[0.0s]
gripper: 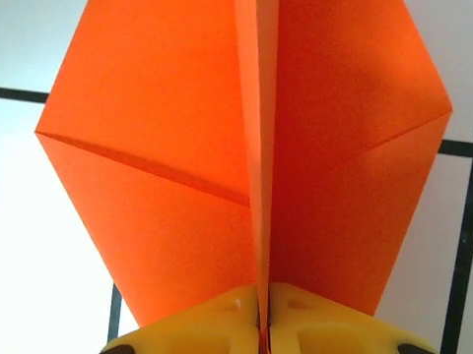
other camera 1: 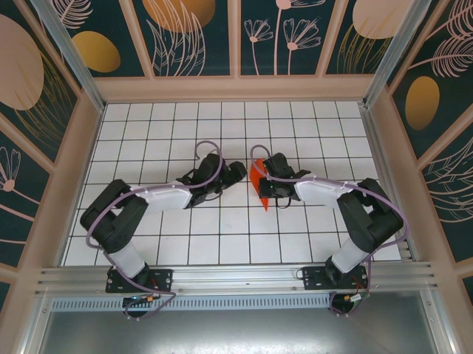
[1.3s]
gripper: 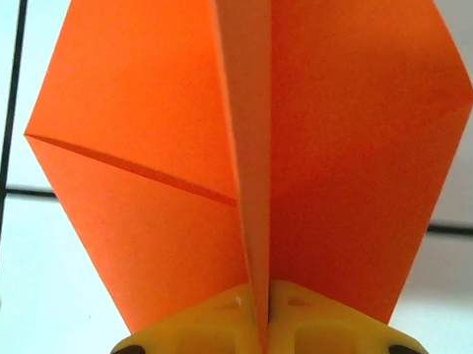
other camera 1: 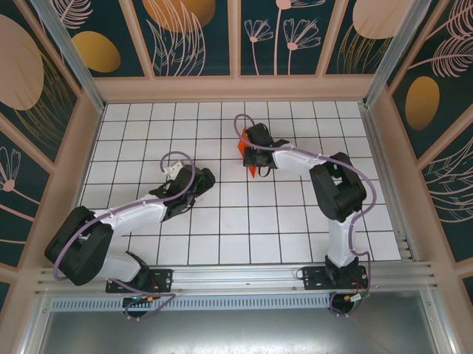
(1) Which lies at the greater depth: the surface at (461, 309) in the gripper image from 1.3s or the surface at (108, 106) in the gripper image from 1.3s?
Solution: The surface at (461, 309) in the gripper image from 1.3s.
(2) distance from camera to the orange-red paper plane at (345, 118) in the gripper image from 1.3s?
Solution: 0.084 metres.
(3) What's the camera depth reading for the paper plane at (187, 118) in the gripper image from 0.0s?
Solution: 0.085 metres.
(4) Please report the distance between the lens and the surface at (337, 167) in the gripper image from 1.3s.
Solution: 0.085 metres.
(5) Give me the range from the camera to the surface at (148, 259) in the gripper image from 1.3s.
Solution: 0.093 metres.
